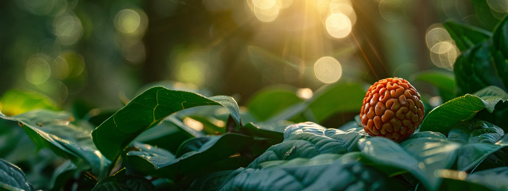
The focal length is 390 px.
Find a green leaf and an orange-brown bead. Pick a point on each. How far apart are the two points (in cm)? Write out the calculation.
Green leaf: at (151, 116), depth ≈ 17.4 cm
Orange-brown bead: at (391, 109), depth ≈ 16.0 cm
Difference in the image plane ≈ 10.3 cm
Depth difference = 17.4 - 16.0 = 1.4 cm
Total distance = √(difference in the image plane² + depth difference²) = √(10.3² + 1.4²) = 10.4 cm
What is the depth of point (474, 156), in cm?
12.6
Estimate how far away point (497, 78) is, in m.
0.225
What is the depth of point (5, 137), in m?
0.259
